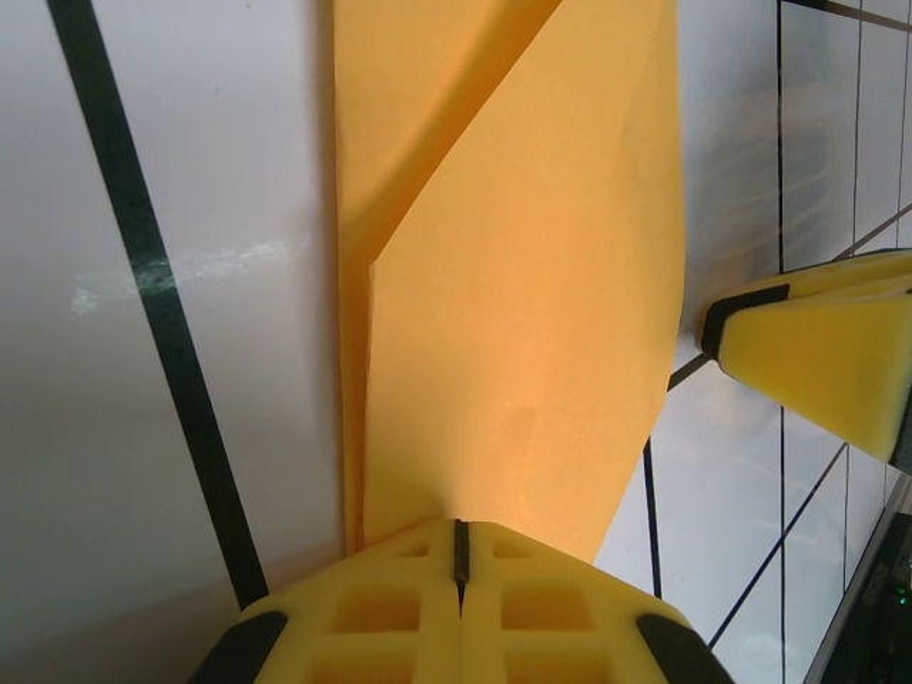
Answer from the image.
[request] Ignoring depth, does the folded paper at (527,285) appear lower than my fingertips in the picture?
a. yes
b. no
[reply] b
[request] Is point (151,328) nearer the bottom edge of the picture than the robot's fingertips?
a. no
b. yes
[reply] a
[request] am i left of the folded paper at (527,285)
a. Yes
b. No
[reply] a
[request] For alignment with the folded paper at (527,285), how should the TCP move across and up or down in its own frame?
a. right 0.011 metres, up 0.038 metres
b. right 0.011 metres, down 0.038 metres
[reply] a
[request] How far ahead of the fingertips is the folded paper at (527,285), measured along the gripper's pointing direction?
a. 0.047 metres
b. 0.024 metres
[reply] b
